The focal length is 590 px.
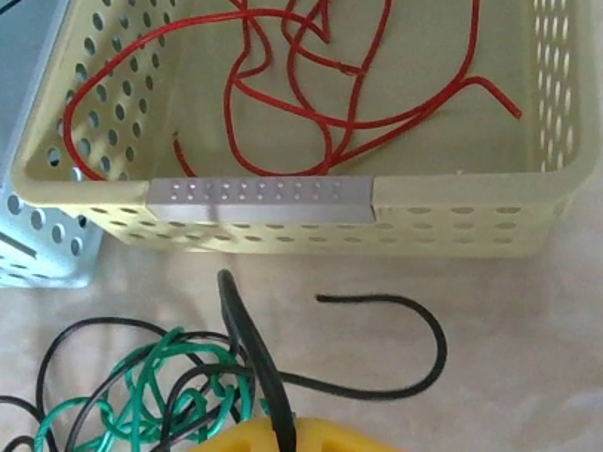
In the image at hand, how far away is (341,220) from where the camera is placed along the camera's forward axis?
0.20m

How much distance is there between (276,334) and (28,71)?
9.89 inches

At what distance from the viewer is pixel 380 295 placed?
0.25 m

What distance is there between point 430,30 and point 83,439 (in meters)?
0.26

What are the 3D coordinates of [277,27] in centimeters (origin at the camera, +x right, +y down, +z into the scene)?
(-1.4, -11.3, 33.2)

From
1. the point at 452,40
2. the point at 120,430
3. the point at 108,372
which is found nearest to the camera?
the point at 120,430

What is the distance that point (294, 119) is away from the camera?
0.30 metres

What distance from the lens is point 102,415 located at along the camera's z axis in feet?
0.83

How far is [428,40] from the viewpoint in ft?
0.99

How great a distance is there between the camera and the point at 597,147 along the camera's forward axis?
0.17 meters

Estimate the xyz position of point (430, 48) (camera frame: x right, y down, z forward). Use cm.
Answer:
(6.5, -9.0, 29.8)

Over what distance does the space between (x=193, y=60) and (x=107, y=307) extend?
150 mm

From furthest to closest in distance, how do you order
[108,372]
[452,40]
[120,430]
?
1. [452,40]
2. [108,372]
3. [120,430]

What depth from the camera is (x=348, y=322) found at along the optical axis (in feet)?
0.83

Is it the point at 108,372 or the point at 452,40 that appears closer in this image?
the point at 108,372

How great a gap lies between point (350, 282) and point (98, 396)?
125mm

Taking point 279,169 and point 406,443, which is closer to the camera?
point 406,443

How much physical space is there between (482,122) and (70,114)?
18.5cm

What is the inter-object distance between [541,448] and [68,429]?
0.664 feet

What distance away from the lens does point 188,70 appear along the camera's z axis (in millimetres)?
335

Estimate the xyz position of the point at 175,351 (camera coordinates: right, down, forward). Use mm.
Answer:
(-56, 56, 256)

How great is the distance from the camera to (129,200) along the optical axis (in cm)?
20.4
